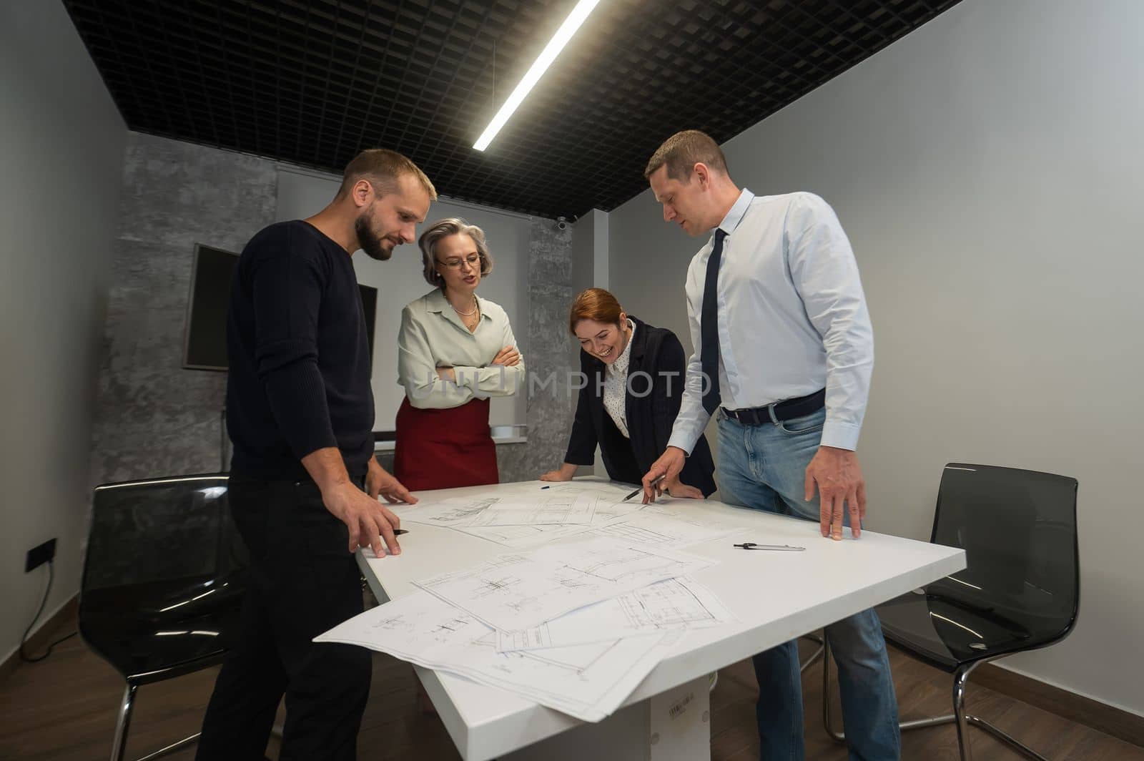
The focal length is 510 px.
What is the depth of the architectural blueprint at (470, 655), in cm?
54.2
